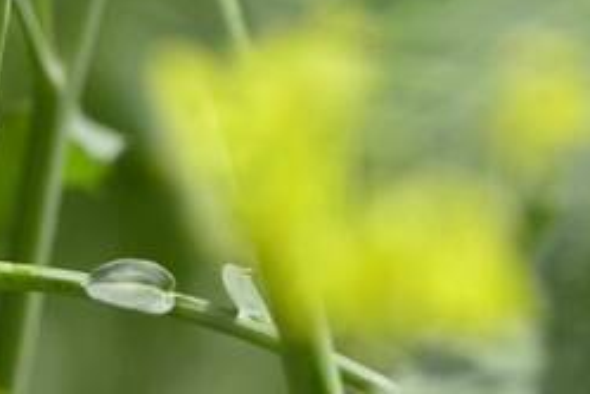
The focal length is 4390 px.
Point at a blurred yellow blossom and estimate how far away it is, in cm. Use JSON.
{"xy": [318, 195], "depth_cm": 39.2}
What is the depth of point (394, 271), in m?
0.39
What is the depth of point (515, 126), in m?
0.42
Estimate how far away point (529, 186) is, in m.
0.43
